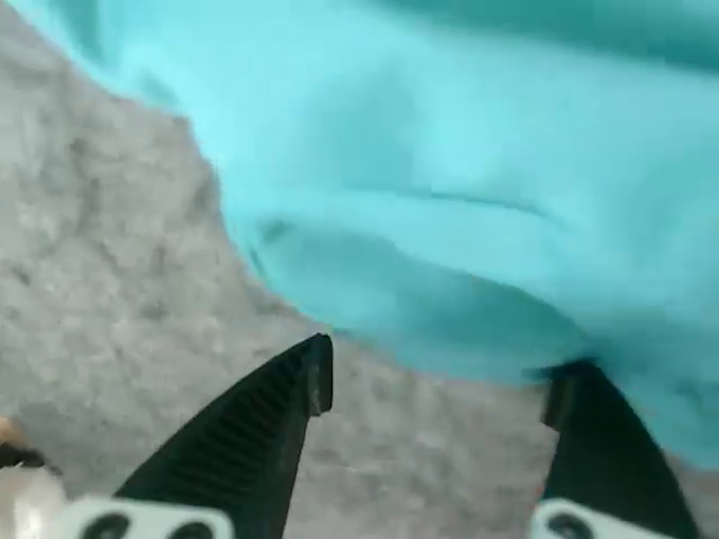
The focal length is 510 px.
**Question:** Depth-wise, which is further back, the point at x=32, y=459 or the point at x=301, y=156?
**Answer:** point at x=32, y=459

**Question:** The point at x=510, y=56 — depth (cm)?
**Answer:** 8.7

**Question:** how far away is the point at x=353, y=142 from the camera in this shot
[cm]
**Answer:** 10.0

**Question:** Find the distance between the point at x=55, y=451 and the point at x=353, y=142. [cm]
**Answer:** 17.8

